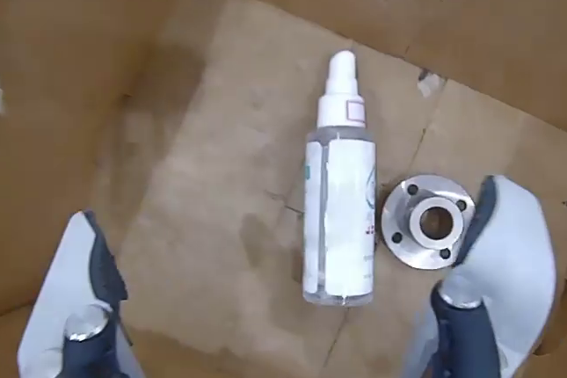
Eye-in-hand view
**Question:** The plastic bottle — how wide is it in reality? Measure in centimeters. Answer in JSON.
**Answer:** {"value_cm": 3.7}

